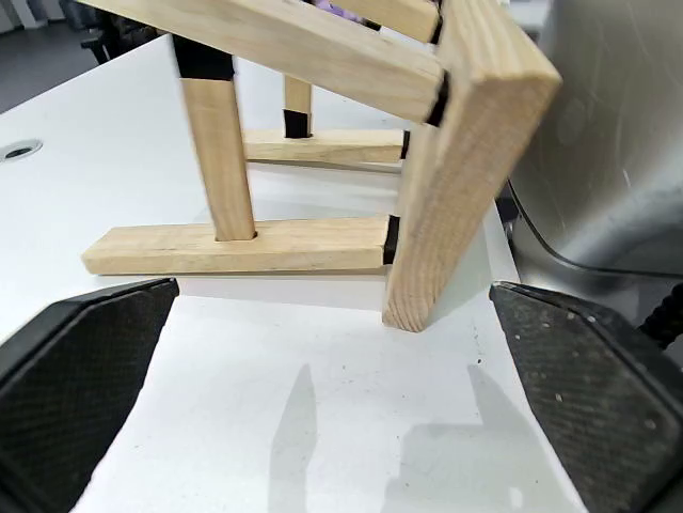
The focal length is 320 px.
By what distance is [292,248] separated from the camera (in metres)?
0.205

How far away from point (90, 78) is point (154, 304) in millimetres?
669

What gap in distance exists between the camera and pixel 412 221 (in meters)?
0.140

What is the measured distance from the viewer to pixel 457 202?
0.124 meters

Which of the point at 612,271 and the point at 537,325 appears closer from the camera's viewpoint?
the point at 537,325

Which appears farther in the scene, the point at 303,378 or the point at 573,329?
the point at 303,378

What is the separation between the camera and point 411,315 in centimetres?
18.4

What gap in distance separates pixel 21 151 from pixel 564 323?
0.526 meters

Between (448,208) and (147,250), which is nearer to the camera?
(448,208)

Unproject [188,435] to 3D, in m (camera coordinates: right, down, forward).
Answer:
(-0.073, 0.078, 0.156)

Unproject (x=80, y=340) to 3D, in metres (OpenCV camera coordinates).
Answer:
(-0.051, 0.013, 0.064)

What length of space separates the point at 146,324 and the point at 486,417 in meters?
0.157

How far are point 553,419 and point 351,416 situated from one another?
0.106 metres

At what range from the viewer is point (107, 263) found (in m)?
0.219

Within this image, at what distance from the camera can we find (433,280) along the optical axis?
0.161 m

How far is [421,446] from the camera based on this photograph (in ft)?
0.501

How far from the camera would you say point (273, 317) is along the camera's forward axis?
20.2cm
